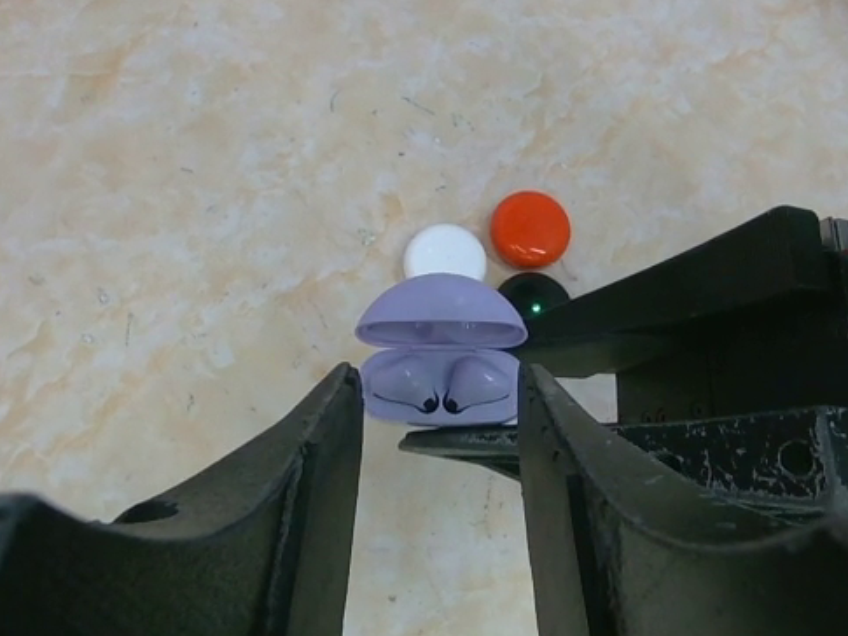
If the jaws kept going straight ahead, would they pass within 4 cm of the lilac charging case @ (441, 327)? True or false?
True.

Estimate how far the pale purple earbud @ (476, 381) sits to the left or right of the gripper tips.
Right 0.9 cm.

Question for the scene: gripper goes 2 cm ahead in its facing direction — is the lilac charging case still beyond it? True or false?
True.

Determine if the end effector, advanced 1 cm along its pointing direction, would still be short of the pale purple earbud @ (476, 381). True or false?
True.

